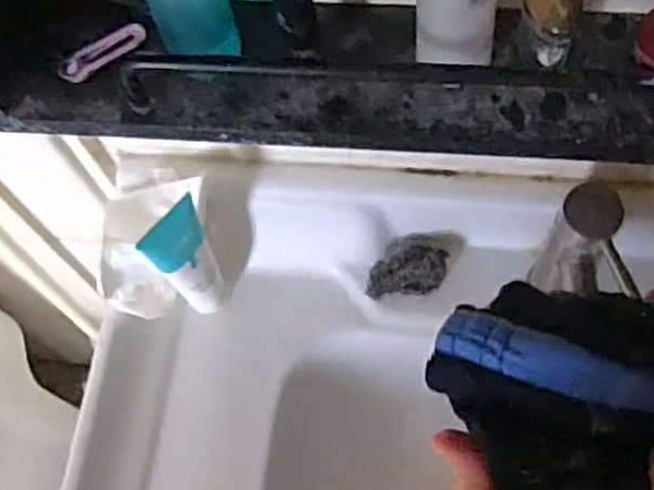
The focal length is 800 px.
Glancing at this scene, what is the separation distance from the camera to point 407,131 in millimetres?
469

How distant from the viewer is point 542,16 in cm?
44.0

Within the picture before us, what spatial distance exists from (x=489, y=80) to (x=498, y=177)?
0.243 m

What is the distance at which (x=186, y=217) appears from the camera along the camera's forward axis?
0.648 metres

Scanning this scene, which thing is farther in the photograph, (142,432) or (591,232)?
(142,432)

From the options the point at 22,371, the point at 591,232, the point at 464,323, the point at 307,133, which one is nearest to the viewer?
the point at 464,323

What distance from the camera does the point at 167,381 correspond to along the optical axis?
0.738 metres

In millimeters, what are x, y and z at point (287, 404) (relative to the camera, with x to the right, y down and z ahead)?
(-36, 145, 728)

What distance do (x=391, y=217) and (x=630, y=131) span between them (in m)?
0.320

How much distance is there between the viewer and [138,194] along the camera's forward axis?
747 millimetres

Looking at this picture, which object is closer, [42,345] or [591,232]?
[591,232]

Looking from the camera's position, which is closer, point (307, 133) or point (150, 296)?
point (307, 133)

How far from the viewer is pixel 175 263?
2.173ft

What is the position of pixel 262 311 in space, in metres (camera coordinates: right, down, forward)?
(-0.060, 0.063, 0.756)

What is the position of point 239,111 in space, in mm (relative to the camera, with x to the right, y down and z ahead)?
(-52, -80, 485)

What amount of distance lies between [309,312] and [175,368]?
5.28 inches

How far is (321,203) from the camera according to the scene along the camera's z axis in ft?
2.439

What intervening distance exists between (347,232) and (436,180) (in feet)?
0.314

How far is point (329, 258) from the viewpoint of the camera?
75.4 centimetres

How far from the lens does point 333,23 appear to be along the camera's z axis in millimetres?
503

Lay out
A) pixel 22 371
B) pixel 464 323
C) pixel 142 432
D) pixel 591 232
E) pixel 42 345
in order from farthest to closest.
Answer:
pixel 42 345 > pixel 22 371 > pixel 142 432 > pixel 591 232 > pixel 464 323

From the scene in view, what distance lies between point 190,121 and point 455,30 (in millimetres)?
170

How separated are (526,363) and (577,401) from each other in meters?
0.027
